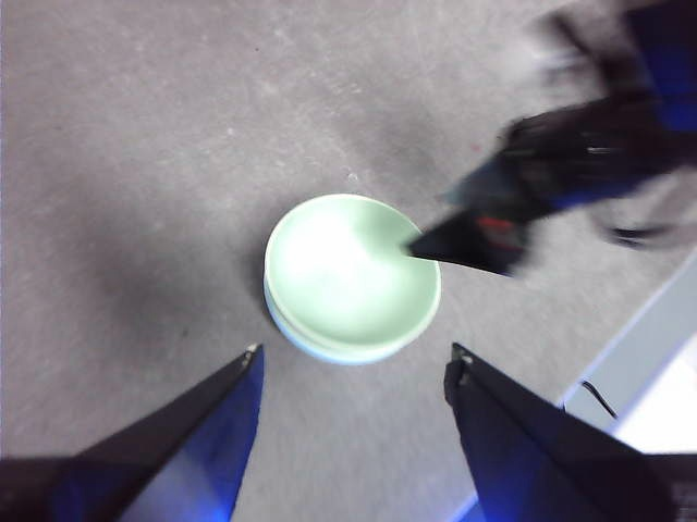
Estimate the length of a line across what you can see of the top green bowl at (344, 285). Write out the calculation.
Physical span ≈ 14.2 cm
Opposite edges: (265, 278), (439, 278)
Span in the image = 439 − 265 = 174 px
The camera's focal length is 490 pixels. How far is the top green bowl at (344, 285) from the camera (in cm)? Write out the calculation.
Depth = focal length × physical span / span in the image = 490 × 14.2 / 174 = 40.0 cm
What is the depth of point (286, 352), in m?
0.426
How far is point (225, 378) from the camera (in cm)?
9.8
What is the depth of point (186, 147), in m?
0.497
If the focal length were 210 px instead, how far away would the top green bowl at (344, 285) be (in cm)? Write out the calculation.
Depth = focal length × physical span / span in the image = 210 × 14.2 / 174 = 17.1 cm
